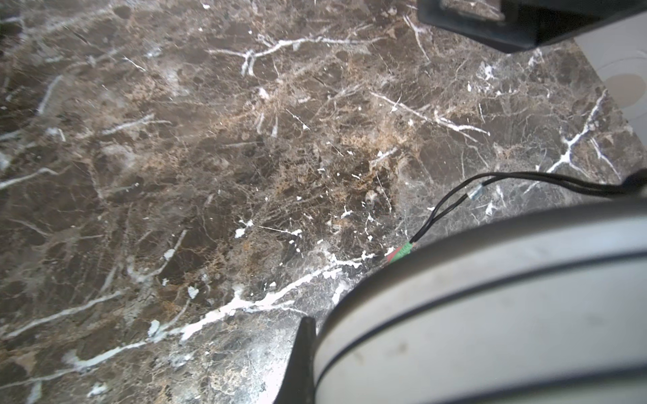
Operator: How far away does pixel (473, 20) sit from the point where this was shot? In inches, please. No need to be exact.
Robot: The camera is 6in from pixel (473, 20).
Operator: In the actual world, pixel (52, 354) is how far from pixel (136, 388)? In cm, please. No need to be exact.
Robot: My estimate is 7cm.
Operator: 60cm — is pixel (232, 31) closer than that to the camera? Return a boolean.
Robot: True
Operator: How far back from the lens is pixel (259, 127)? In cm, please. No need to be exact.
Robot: It's about 25cm away.
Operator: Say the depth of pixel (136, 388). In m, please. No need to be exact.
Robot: It's roughly 0.19m from the lens.
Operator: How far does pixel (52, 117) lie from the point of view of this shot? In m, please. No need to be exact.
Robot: Looks like 0.21m.
